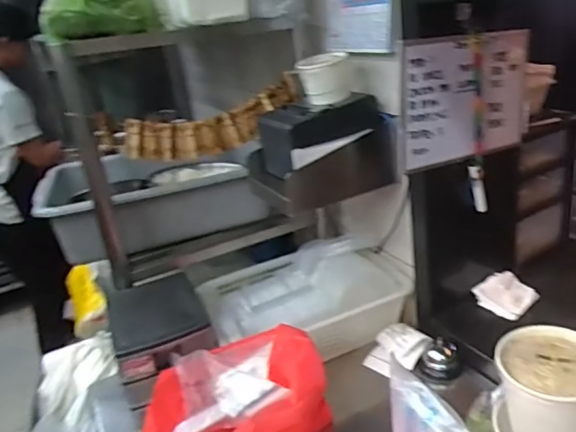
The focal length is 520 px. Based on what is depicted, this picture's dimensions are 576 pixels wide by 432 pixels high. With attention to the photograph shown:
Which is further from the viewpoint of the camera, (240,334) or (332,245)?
(332,245)

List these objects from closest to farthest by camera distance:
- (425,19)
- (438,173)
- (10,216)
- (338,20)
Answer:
1. (425,19)
2. (438,173)
3. (338,20)
4. (10,216)

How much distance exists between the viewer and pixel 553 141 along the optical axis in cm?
109.6

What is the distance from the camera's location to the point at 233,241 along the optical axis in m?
1.205

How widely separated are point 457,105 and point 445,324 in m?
0.439

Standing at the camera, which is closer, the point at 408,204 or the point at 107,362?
the point at 408,204

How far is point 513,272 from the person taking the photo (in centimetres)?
105.0

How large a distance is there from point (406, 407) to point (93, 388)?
0.729 m

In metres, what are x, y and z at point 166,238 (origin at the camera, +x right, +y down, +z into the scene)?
(-0.270, 0.049, 1.205)

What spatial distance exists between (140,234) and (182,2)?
490 millimetres

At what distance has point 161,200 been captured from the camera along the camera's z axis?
3.828 ft

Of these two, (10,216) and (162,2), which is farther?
(10,216)

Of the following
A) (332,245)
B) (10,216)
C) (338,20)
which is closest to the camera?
(338,20)

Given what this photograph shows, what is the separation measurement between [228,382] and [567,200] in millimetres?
878

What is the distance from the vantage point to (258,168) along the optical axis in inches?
40.85

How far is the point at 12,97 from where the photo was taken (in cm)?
206.8

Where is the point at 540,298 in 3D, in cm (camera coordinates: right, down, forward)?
(51.7, 17.0, 102.6)

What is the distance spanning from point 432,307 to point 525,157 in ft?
1.235

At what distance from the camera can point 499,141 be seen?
3.155 feet

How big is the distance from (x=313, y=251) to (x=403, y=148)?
0.376 metres

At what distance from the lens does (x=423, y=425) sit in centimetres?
53.8

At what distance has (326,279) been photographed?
1.058 meters

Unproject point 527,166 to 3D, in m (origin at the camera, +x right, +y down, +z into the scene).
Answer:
(0.520, -0.107, 1.074)
